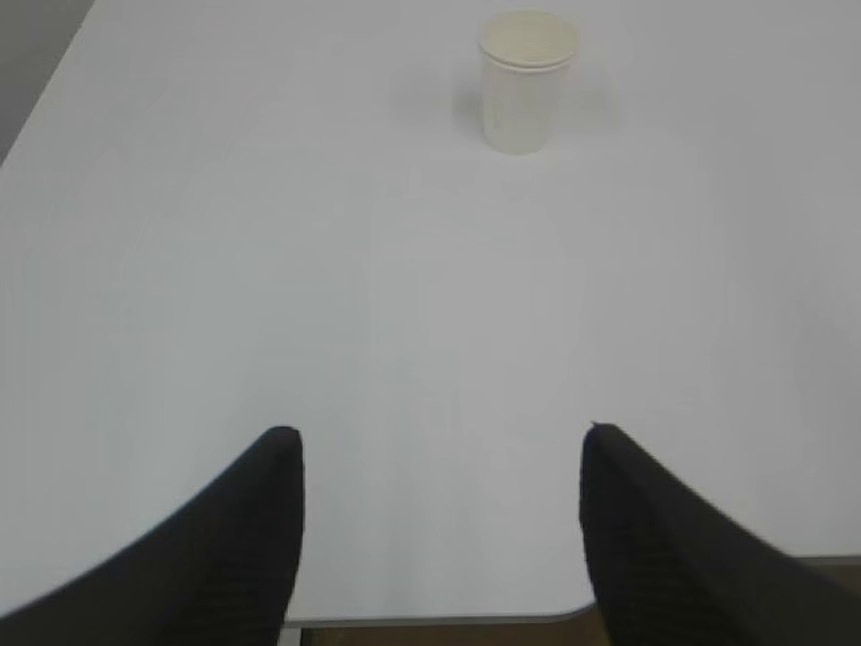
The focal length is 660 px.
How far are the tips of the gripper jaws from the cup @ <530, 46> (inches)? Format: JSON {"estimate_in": 17.7}
